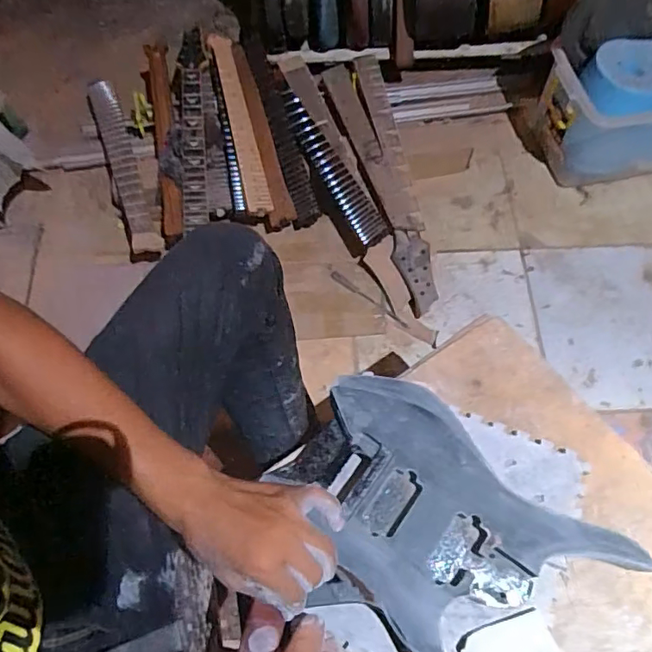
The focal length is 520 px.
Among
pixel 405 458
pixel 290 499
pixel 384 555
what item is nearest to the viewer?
pixel 290 499

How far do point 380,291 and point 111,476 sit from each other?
0.80 m

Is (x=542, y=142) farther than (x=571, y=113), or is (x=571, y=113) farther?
(x=542, y=142)

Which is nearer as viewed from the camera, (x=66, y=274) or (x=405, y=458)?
(x=405, y=458)

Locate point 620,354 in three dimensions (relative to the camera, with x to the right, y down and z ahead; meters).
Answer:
(0.624, 0.065, 1.117)

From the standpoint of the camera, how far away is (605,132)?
1.18 metres

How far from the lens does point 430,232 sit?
1229 mm

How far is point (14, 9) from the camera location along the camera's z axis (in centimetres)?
152.3

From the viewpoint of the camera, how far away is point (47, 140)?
129.3 cm

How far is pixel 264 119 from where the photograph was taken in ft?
4.09

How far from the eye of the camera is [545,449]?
2.099 feet

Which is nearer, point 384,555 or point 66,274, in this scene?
point 384,555

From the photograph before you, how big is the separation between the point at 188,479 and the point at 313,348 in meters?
0.75

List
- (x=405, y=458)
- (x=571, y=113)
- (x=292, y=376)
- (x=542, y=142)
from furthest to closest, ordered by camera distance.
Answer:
(x=542, y=142), (x=571, y=113), (x=292, y=376), (x=405, y=458)

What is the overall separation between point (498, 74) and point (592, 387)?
0.91 m

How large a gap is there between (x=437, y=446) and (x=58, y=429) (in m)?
0.40

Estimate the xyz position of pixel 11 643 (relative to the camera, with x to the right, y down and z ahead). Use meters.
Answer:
(-0.214, 0.217, 0.338)

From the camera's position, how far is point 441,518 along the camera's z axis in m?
0.57

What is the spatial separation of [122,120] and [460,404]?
1105 mm

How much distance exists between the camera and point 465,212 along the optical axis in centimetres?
127.9

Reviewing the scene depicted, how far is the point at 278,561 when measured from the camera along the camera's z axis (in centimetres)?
37.0

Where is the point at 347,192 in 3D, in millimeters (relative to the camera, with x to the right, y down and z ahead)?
(47, -294, 1213)

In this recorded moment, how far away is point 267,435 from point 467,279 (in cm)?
70.0
